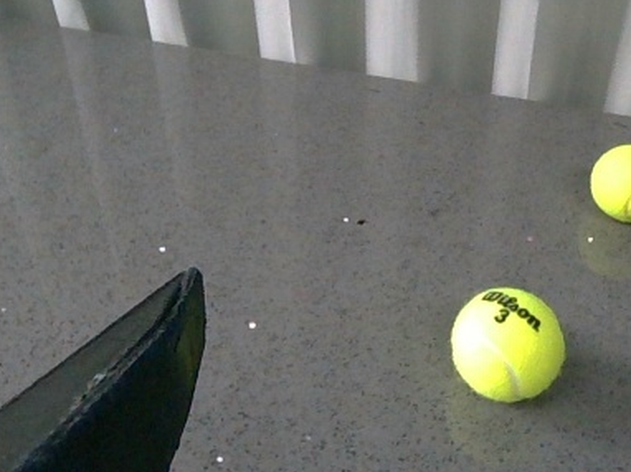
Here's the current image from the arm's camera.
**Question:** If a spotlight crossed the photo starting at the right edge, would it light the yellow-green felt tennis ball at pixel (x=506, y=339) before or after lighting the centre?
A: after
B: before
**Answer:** B

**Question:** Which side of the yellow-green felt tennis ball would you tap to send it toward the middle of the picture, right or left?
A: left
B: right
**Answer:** B

